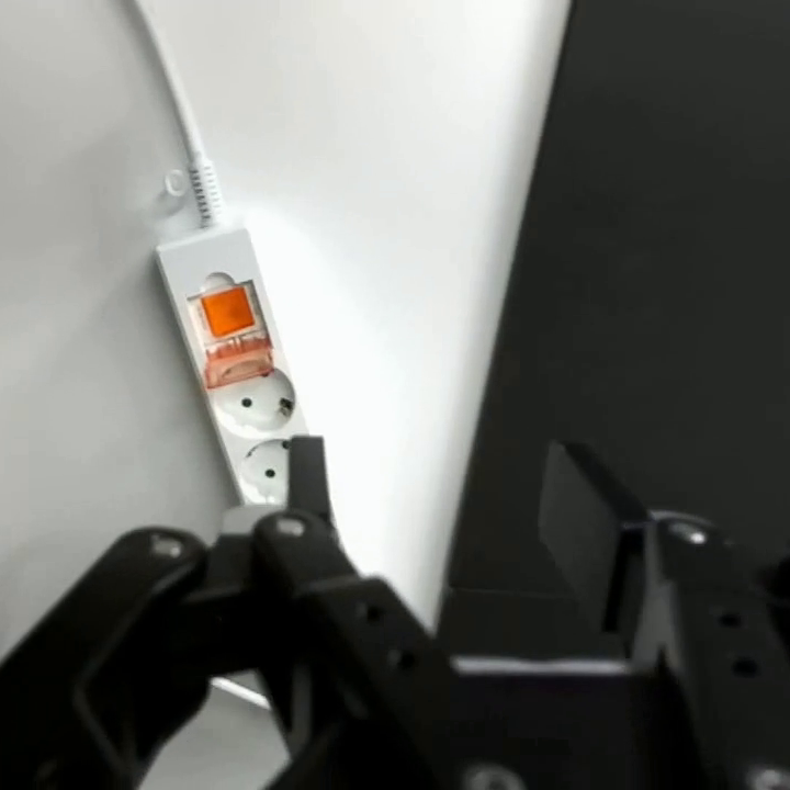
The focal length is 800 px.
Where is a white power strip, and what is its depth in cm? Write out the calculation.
Position in the image: (211, 272)
Edges: (197, 381), (283, 353)
Size in the image = √((283 - 197)² + (381 - 353)²) = 90 px
Real size ≈ 4.4 cm
Depth = focal length × real size / size in the image = 800 × 4.4 / 90 = 39.1 cm
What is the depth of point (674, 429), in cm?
44.7
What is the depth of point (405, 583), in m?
0.483
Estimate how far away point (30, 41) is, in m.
0.369
